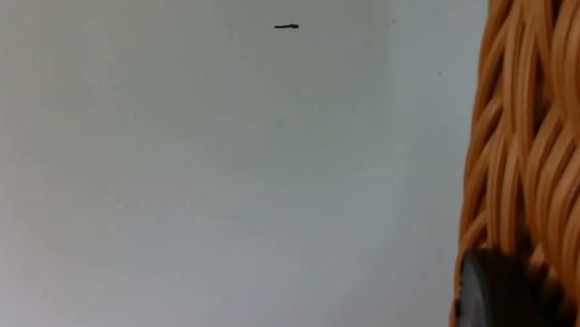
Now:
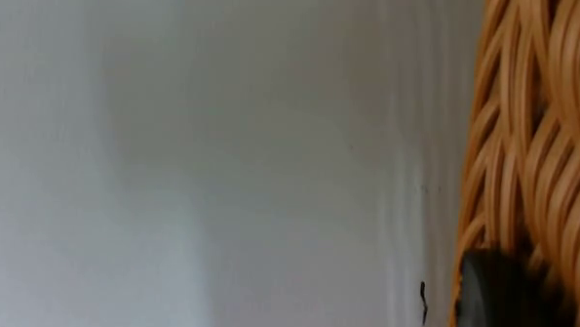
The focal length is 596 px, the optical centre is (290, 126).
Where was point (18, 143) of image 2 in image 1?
out of view
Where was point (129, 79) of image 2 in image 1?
out of view
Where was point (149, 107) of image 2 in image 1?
out of view
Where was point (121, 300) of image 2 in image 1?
out of view
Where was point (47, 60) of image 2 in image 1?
out of view
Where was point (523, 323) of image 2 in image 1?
on the gripper
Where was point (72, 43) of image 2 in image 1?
out of view
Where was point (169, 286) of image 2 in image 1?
out of view
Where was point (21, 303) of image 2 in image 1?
out of view
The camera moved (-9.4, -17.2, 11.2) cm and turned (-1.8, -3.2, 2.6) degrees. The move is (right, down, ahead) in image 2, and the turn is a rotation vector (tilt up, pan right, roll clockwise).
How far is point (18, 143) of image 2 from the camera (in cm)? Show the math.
Match in image 1: out of view, so can't triangulate
Depth by eye ≈ 12.3 cm
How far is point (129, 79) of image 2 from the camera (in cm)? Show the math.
Match in image 1: out of view, so can't triangulate
Depth by eye ≈ 12.8 cm
